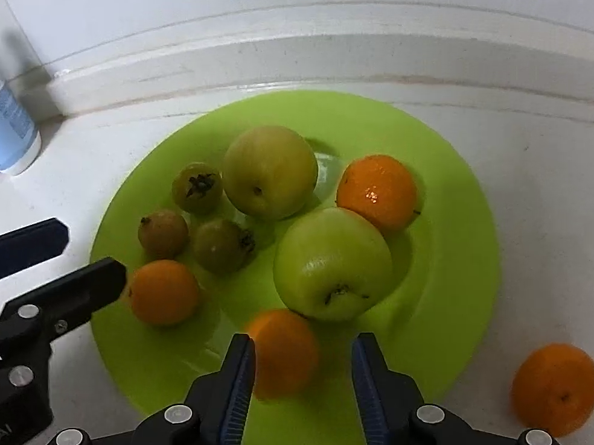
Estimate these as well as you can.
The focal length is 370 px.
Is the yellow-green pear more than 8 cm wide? Nope
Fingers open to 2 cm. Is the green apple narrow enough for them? Nope
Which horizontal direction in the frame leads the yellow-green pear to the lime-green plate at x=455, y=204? right
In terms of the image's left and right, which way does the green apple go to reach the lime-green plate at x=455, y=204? right
